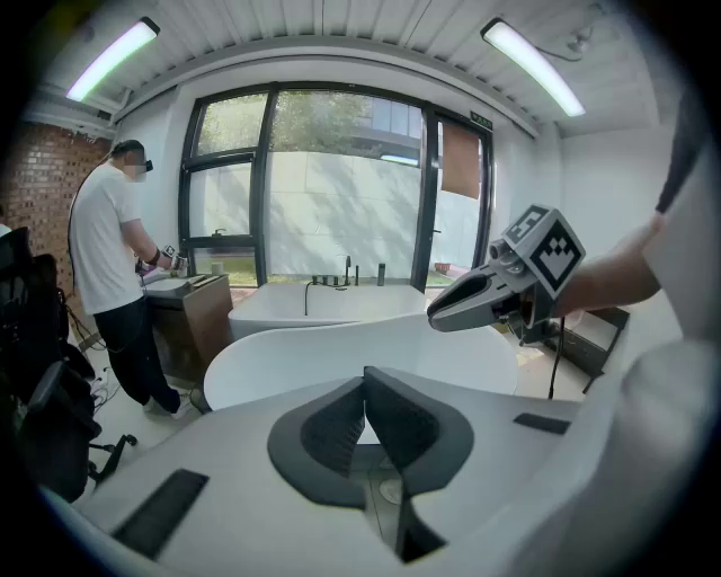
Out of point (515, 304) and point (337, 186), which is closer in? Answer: point (515, 304)
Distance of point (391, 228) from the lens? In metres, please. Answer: ~1.66 m
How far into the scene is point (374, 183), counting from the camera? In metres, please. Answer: ~1.48 m
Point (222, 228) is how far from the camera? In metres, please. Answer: ~1.30 m
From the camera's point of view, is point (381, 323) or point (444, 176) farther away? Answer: point (444, 176)
